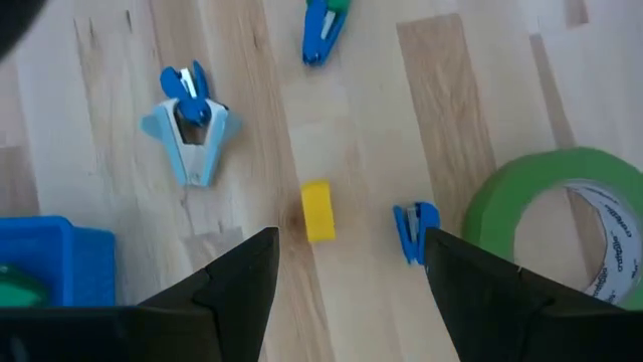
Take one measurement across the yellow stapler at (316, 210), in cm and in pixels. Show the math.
True size ~ 1.7 cm
Edges: (303, 212), (331, 208)
Size in the image = sqrt((331 - 303)**2 + (212 - 208)**2) = 28 px
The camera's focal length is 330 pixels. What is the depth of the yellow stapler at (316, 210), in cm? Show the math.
Depth = focal length * true size / size in the image = 330 * 1.7 / 28 = 20.0 cm
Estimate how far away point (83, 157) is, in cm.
21.8
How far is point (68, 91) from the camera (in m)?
0.220
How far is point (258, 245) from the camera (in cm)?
8.9
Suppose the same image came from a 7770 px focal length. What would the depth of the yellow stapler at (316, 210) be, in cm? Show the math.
Depth = focal length * true size / size in the image = 7770 * 1.7 / 28 = 471.8 cm
